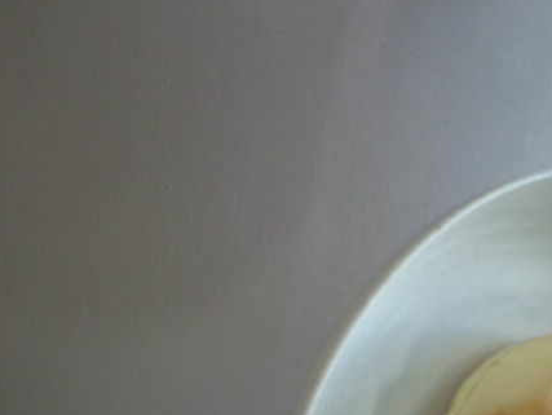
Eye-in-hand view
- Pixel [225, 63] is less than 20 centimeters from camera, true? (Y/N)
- N
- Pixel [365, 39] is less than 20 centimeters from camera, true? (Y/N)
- N
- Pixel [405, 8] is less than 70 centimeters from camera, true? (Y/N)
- Y
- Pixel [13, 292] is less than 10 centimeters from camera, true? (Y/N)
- N
